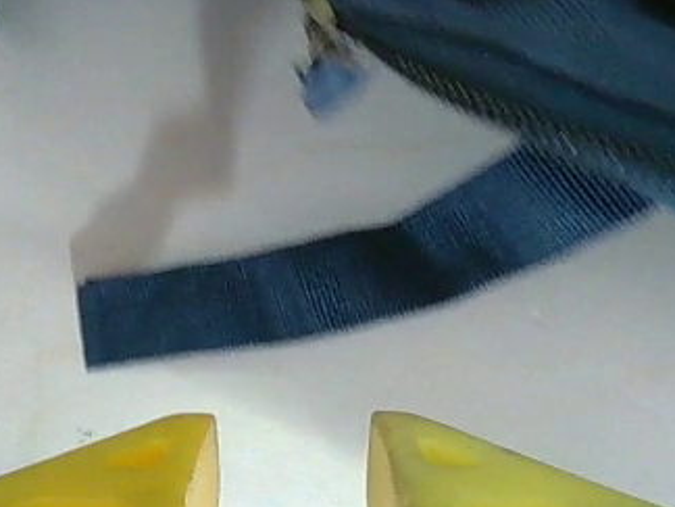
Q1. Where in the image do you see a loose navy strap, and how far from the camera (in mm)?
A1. (351, 270), 210 mm

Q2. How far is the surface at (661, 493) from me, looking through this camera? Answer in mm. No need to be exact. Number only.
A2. 202

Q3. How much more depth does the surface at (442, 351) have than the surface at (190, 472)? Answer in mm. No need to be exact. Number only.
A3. 135

